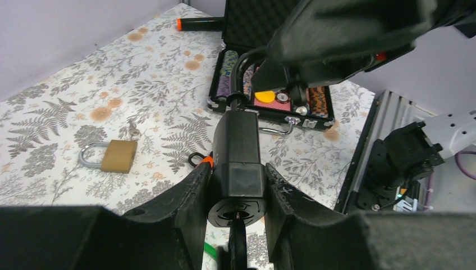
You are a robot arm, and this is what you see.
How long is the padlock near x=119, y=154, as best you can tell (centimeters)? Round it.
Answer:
approximately 10 centimetres
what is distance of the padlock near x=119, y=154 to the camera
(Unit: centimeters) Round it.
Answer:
approximately 46 centimetres
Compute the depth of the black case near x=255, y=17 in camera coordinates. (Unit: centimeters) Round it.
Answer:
approximately 63 centimetres
